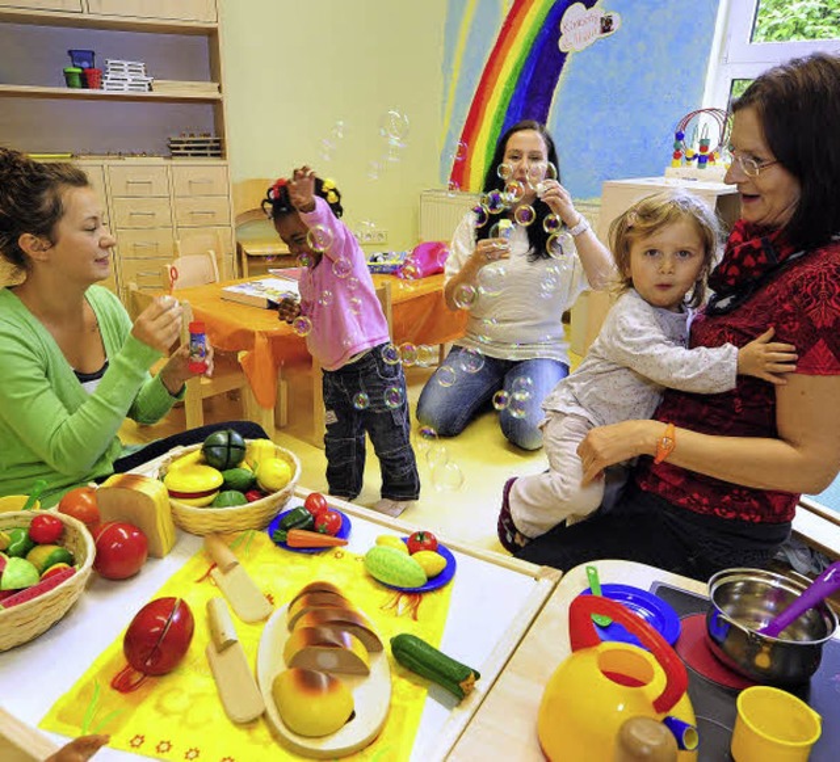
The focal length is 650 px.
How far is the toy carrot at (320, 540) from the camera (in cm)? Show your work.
Edges: (285, 538), (347, 542)
Real span ≈ 9.5 cm
Span in pixels = √((347 - 285)² + (542 - 538)²) = 62 px
Distance from the camera = focal length × real span / span in pixels = 650 × 9.5 / 62 = 99.6 cm
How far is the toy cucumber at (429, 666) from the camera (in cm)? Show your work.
Edges: (389, 641), (473, 689)
Real span ≈ 11.3 cm
Span in pixels = √((473 - 389)² + (689 - 641)²) = 97 px
Distance from the camera = focal length × real span / span in pixels = 650 × 11.3 / 97 = 75.7 cm
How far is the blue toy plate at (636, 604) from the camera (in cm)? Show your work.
Edges: (594, 625), (680, 625)
Real span ≈ 11.1 cm
Span in pixels = 680 - 594 = 86 px
Distance from the camera = focal length × real span / span in pixels = 650 × 11.1 / 86 = 83.9 cm
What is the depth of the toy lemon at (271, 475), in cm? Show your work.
Edges: (255, 474), (292, 474)
Real span ≈ 6.3 cm
Span in pixels = 292 - 255 = 37 px
Distance from the camera = focal length × real span / span in pixels = 650 × 6.3 / 37 = 110.7 cm
